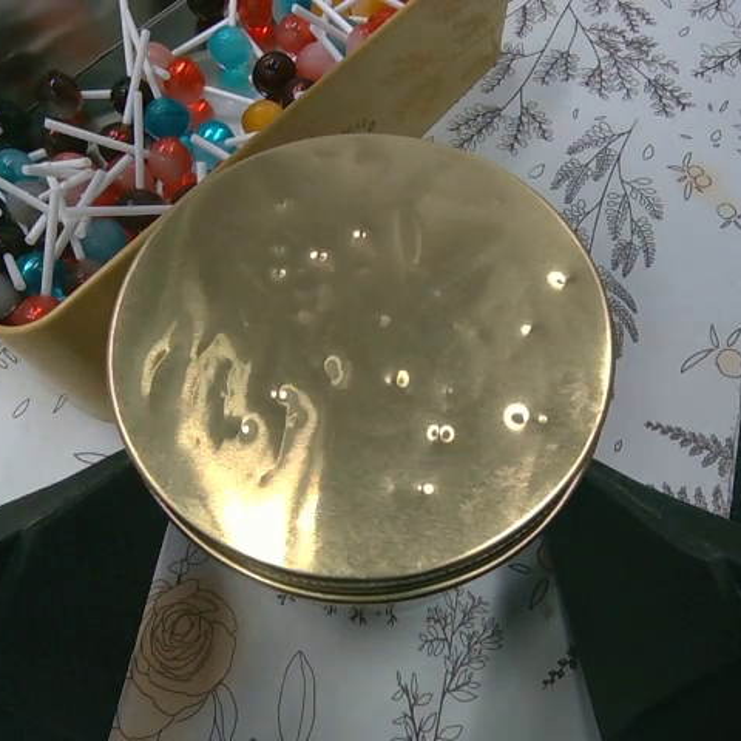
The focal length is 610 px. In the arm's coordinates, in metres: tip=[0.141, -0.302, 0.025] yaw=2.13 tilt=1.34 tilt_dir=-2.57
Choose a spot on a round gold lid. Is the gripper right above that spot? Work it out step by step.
Round gold lid: at (360, 362)
Where the gripper would land: (354, 449)
Error right in the image ≈ 0.003 m
Error up in the image ≈ -0.006 m (measured in the arm's xy plane; from this camera angle, the point appears above the landing spot)
Image right, in the arm's axes = (cos(yaw), sin(yaw)) = (cos(2.13), sin(2.13)) = (-0.531, 0.848)
Image up, in the arm's axes = (-sin(yaw), cos(yaw)) = (-0.848, -0.531)
Move = error right × image right + error up × image up = 0.003 × (-0.531, 0.848) + (-0.006) × (-0.848, -0.531) = (0.003, 0.006) m
New position = tip + move = (0.141, -0.302) + (0.003, 0.006) = (0.144, -0.296) m
Length of the move = √(0.003² + 0.006²) = 0.007 m
Lined up (within 0.02 m)? 0.007 < 0.02, so yes
